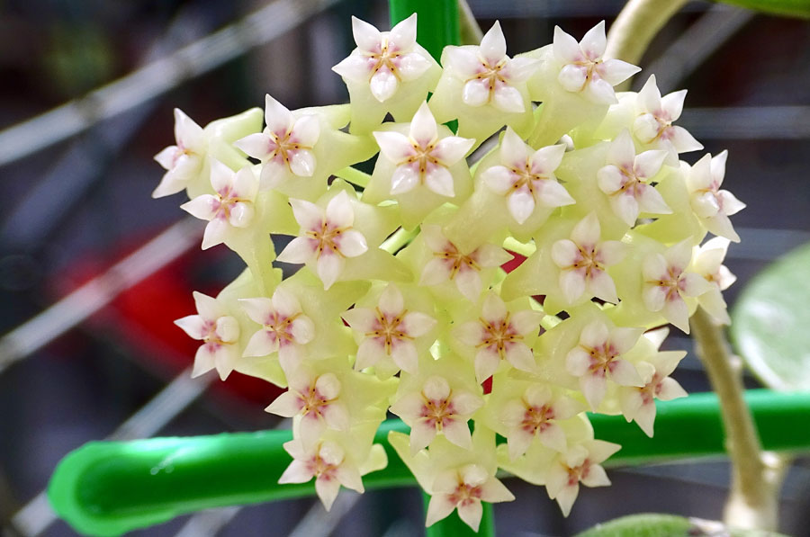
Q: how far away is the star-shaped white flower at (422, 155) from the camera in this shot
a. 5.0 in
b. 2.6 in
c. 1.3 in
d. 9.7 in
A: a
Q: How far into the scene is the surface at (573, 85), counting from the camera?
a. 23.1 in
b. 5.2 in
c. 10.9 in
A: b
Q: How far back from the lens is the umbel of flowers?
a. 8.0 in
b. 12.5 in
c. 5.1 in
A: c
Q: Is the surface at (558, 458) nearer to the camera than the surface at (670, 445), or the other way round?
a. the surface at (558, 458)
b. the surface at (670, 445)
A: a
Q: What distance is the surface at (280, 137) from the camera at?
a. 13.5 in
b. 3.2 in
c. 8.3 in
d. 5.1 in
A: d
